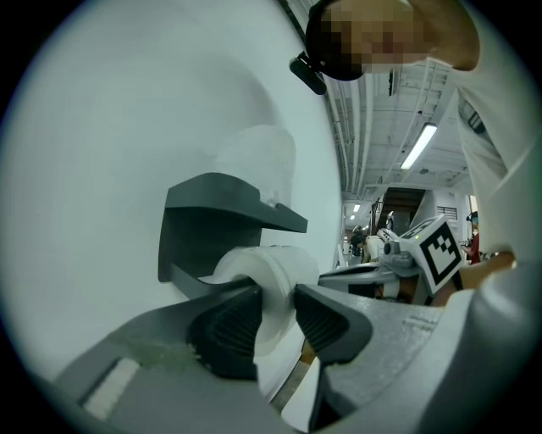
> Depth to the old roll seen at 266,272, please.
approx. 101 mm
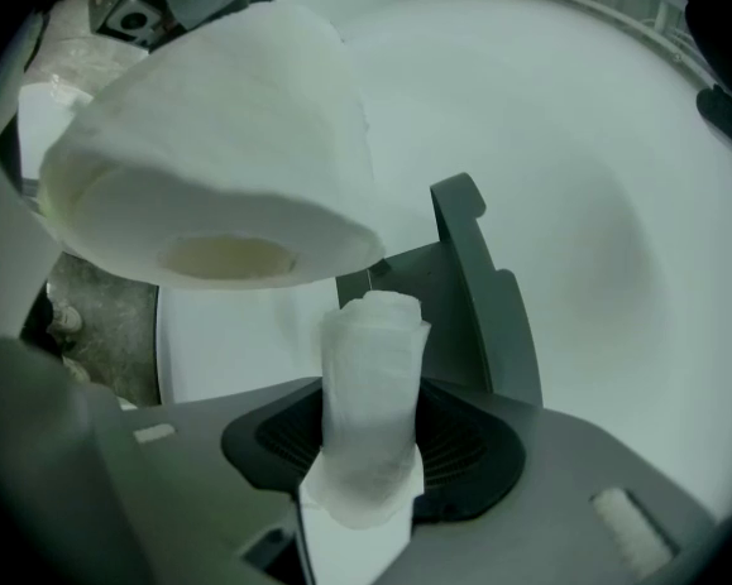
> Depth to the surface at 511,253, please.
approx. 143 mm
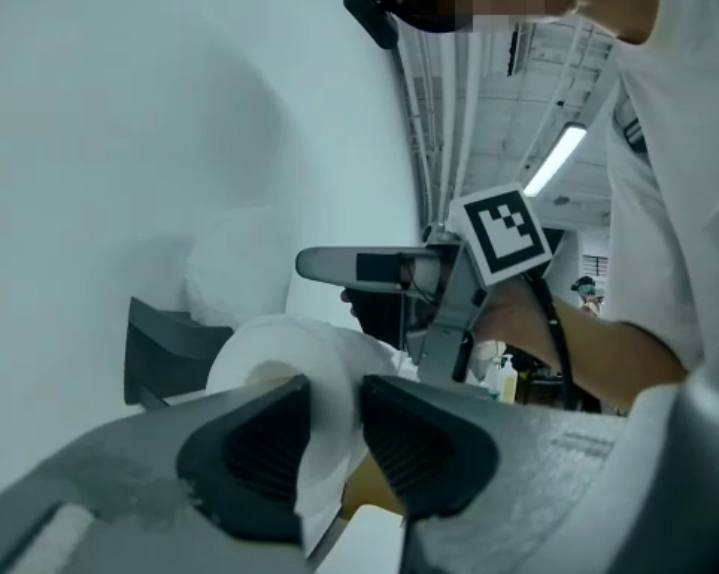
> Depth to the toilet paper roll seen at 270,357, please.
approx. 101 mm
